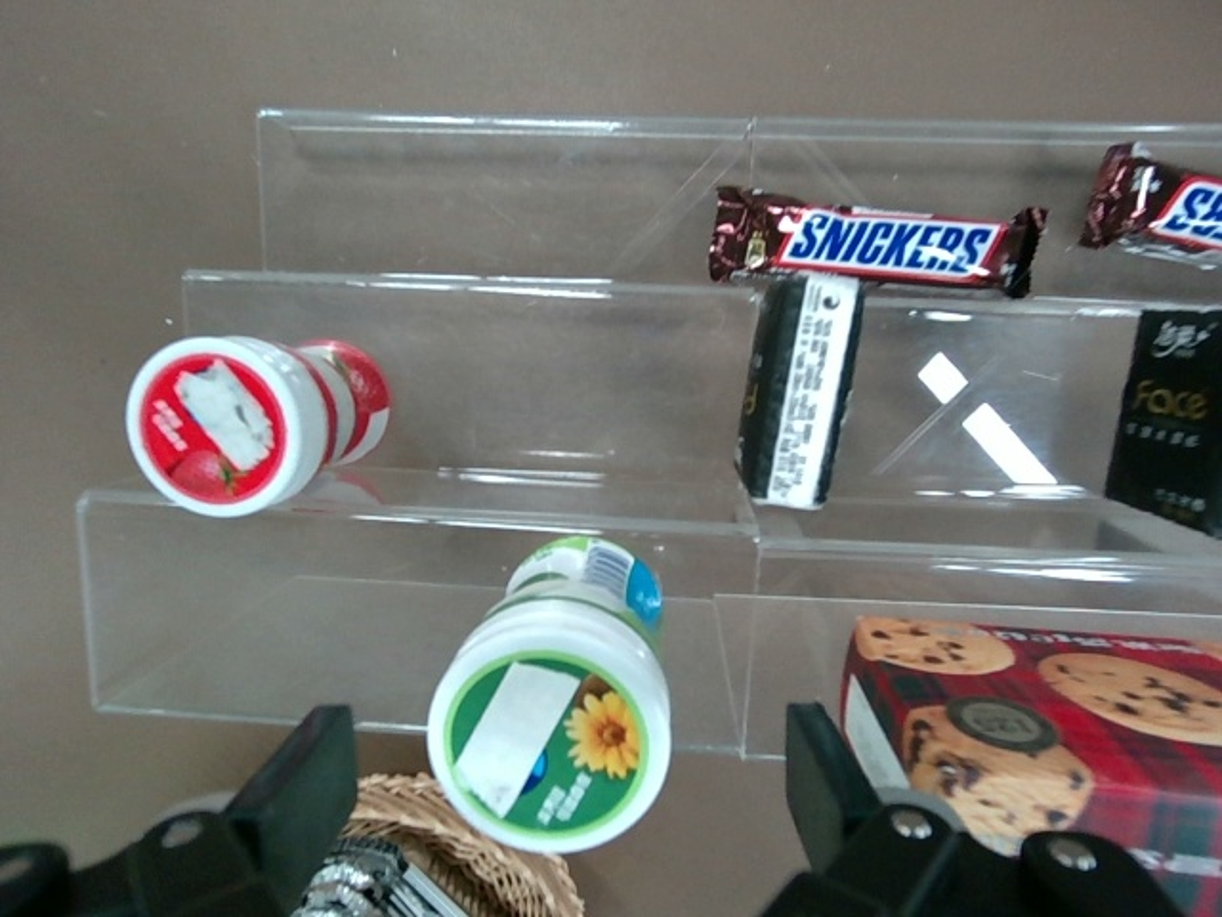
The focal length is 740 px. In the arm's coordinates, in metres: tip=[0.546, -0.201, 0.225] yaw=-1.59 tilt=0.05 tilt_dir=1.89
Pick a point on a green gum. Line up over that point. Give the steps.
Green gum: pixel (550, 744)
Going straight down, the gripper lands at: (575, 704)
Gap right in the image ≈ -0.006 m
Gap up in the image ≈ -0.009 m
Image right, in the arm's axes = (cos(yaw), sin(yaw)) = (cos(-1.59), sin(-1.59)) = (-0.019, -1.000)
Image up, in the arm's axes = (-sin(yaw), cos(yaw)) = (1.000, -0.019)
Move = gap right * image right + gap up * image up = -0.006 * (-0.019, -1.000) + (-0.009) * (1.000, -0.019) = (-0.009, 0.006) m
Goal = tip + move = (0.546, -0.201) + (-0.009, 0.006) = (0.537, -0.195) m
Distance to move = sqrt((-0.009)^2 + 0.006^2) = 0.011 m
Lined up before the move (within 0.02 m)? 0.011 < 0.02, so yes
